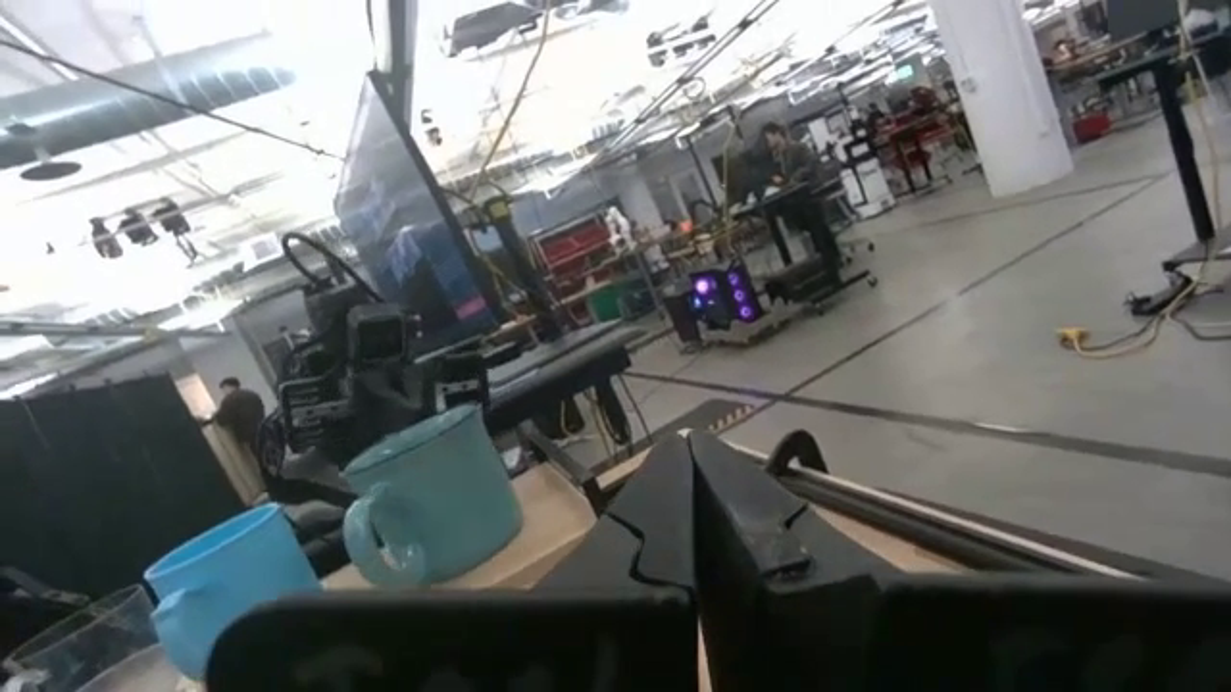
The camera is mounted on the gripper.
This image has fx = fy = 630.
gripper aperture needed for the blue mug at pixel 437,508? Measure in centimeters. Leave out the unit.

11

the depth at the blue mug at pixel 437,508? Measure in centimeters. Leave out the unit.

41

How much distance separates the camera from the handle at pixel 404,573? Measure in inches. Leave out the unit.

16

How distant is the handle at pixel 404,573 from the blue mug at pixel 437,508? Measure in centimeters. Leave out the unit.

5

